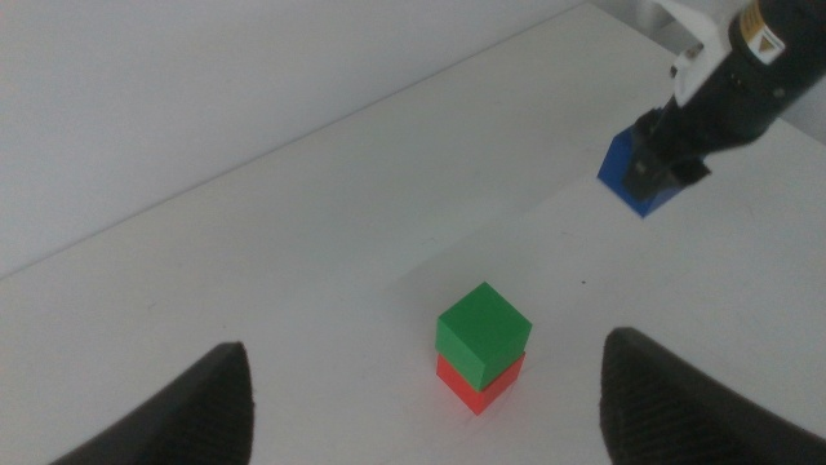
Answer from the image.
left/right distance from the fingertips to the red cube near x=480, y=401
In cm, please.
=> Right: 4.9 cm.
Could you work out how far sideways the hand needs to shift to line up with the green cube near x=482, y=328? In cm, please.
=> Right: 4.4 cm.
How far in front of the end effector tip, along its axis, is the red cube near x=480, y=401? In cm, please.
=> About 27.5 cm.
